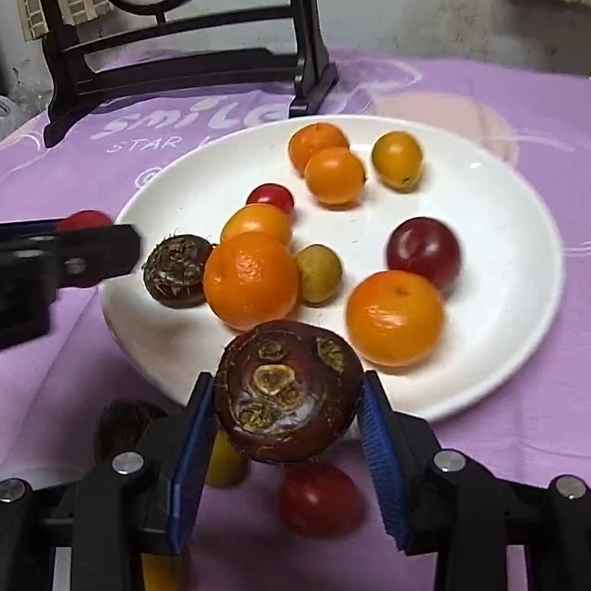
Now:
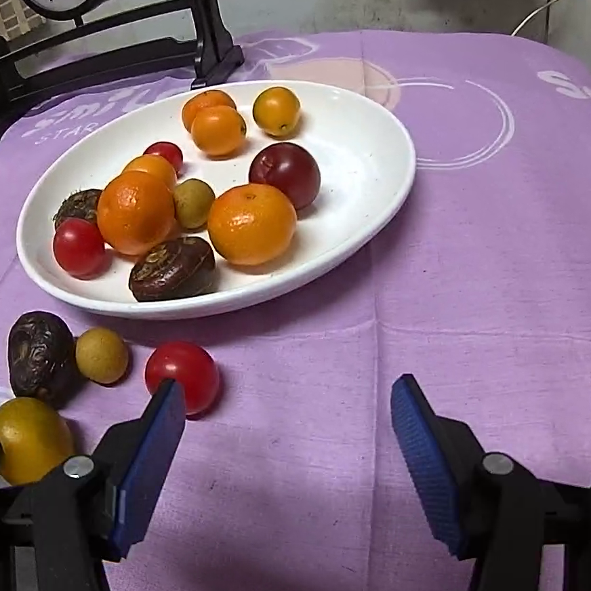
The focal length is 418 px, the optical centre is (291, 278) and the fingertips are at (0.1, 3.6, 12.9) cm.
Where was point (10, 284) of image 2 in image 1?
[83, 338]
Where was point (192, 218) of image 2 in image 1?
[317, 292]
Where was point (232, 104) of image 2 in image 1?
[346, 142]
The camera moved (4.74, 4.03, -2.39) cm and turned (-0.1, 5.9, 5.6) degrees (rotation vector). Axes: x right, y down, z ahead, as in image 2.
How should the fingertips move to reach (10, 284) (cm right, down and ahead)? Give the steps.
Same point in image 1: (83, 338)
Lens distortion: noticeable, but triangulation still works here
Without the rotation = (83, 338) rotated by (0.1, -5.9, -5.6) degrees = (34, 364)
Parallax in y = 364 − 284 = 80 px
Pixels from centre = 364 − 278 = 86 px
Depth = (focal length × move down − pixels from centre × move ahead) ÷ parallax = (418 × 4.03 − 86 × (-2.39)) ÷ 80 = (1684.54 − (-205.54)) ÷ 80 = 1890.08 ÷ 80 = 23.6 cm
Right of the camera ≈ -19.0 cm
Down from the camera ≈ 0.4 cm
Offset = (right, down, depth) − fingertips = (-19.0, 0.4, 23.6) − (0.1, 3.6, 12.9) = (-19.1, -3.2, 10.7) cm
Would the fingertips close on that exact spot? no
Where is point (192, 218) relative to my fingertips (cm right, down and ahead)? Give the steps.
Same point in image 1: (317, 292)
Lens distortion: small
Without the rotation = (317, 292) rotated by (0.1, -5.9, -5.6) degrees = (275, 291)
Parallax in x = 275 − 192 = 83 px
Pixels from centre = 275 − 291 = -16 px
Depth = (focal length × move right − pixels from centre × move ahead) ÷ parallax = (418 × 4.74 − (-16) × (-2.39)) ÷ 83 = (1981.32 − 38.24) ÷ 83 = 1943.08 ÷ 83 = 23.4 cm
Right of the camera ≈ -5.7 cm
Down from the camera ≈ -3.4 cm
Offset = (right, down, depth) − fingertips = (-5.7, -3.4, 23.4) − (0.1, 3.6, 12.9) = (-5.8, -7.0, 10.5) cm
Would the fingertips close on that exact spot? no
